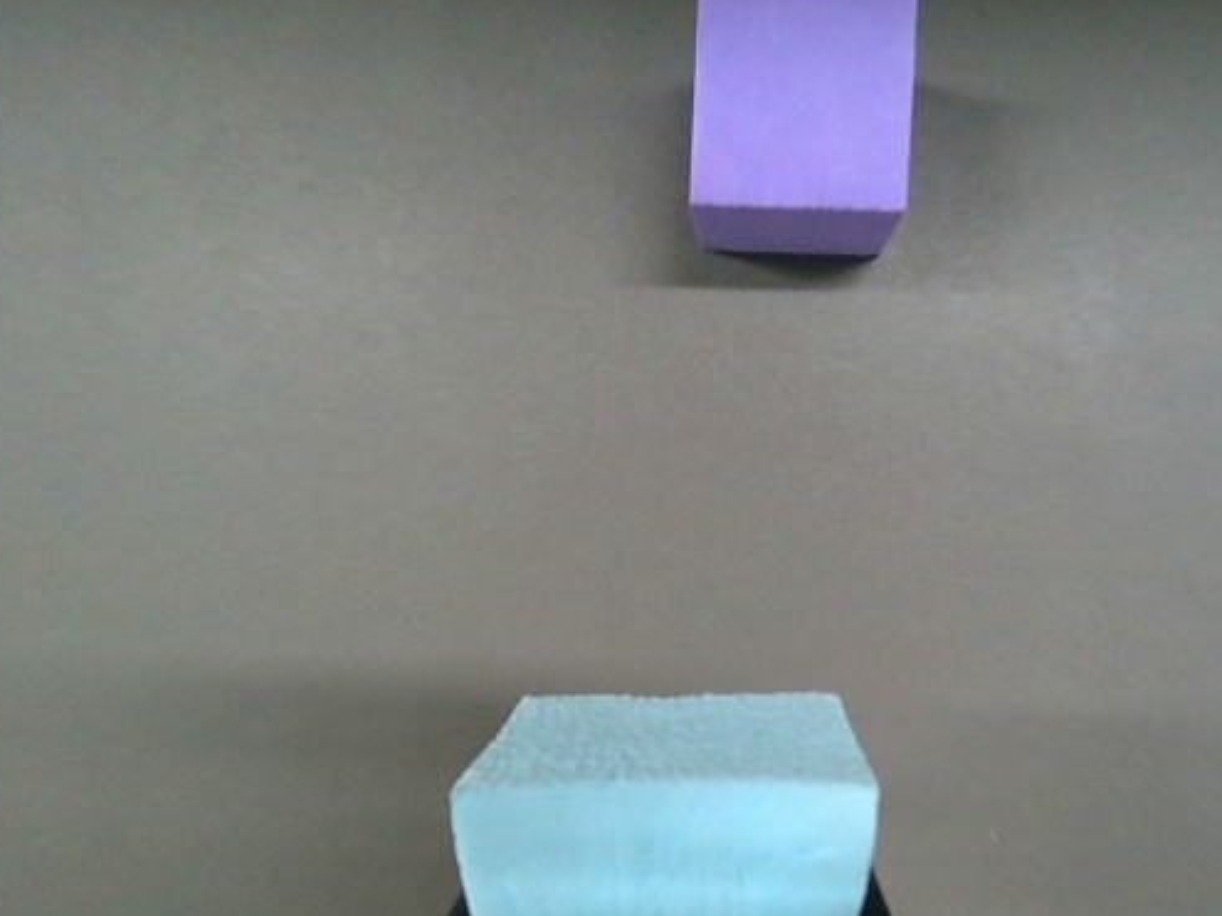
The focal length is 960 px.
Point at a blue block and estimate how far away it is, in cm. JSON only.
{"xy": [665, 845], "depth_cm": 12.6}
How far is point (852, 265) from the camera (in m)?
0.330
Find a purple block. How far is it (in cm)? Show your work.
Pixel: (803, 117)
Endpoints: (692, 113), (911, 123)
Span in the image = sqrt((911 - 692)^2 + (123 - 113)^2) = 219 px
Physical span ≈ 6.3 cm
Depth = focal length * physical span / span in the image = 960 * 6.3 / 219 = 27.6 cm
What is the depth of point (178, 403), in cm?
34.5
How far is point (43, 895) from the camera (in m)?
0.369
